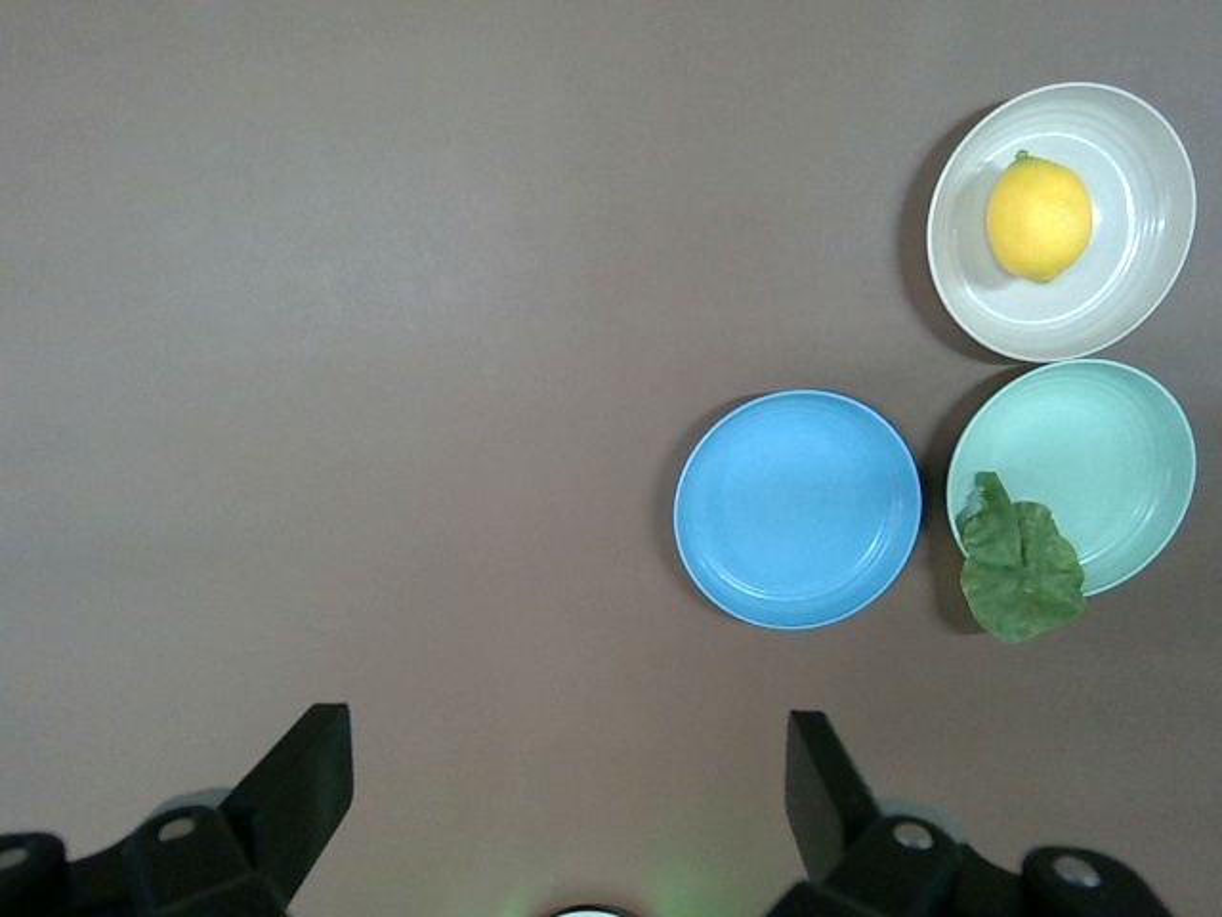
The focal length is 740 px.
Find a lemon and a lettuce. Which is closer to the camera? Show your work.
Lemon: at (1039, 216), depth ≈ 50.4 cm
Lettuce: at (1020, 566), depth ≈ 59.1 cm
Comparison: 50.4 < 59.1
Answer: lemon
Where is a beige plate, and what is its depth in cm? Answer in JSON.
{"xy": [1125, 287], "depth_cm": 56.2}
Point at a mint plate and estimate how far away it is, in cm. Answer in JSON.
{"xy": [1098, 447], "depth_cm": 59.5}
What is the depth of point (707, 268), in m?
0.572
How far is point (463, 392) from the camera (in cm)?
59.2
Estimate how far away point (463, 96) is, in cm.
54.6
